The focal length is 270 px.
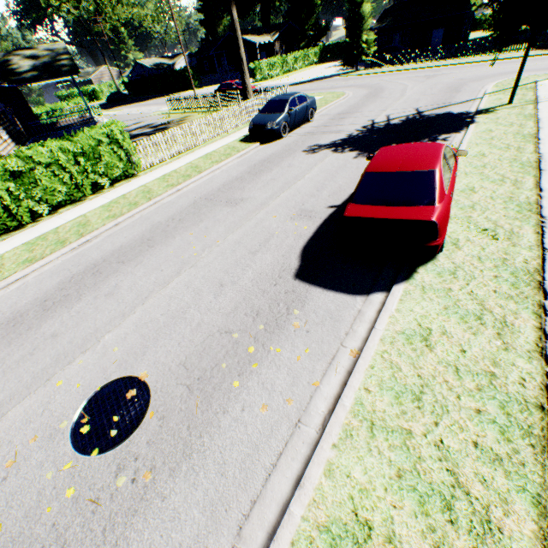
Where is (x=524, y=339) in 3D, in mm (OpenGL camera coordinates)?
(3533, -924, -3865)

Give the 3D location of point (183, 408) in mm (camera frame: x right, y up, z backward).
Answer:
(-1308, -1941, -3969)

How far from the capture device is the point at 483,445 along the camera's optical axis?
301 cm

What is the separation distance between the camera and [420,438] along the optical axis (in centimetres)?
314

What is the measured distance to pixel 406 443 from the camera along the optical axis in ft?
10.3

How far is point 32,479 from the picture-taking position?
3541 millimetres

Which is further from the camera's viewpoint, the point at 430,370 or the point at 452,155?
the point at 452,155

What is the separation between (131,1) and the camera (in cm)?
7931

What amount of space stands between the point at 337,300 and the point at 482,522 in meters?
3.25

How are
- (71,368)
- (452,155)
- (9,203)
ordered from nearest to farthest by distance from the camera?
(71,368)
(452,155)
(9,203)

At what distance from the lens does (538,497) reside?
8.65 ft

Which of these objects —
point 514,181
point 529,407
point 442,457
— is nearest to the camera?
point 442,457

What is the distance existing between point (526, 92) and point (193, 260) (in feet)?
59.9

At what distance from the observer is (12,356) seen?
5266 mm

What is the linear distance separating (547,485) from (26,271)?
10.9 m

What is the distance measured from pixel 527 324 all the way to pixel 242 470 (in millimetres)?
4469

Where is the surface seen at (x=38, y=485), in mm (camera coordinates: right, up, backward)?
(-2991, -2677, -3475)

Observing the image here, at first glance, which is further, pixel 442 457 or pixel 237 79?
pixel 237 79

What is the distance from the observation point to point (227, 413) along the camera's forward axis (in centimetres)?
381

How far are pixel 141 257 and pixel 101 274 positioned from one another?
3.41 ft

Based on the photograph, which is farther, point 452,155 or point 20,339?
point 452,155

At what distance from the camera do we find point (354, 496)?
2.85 metres

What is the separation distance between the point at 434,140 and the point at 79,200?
14836 mm
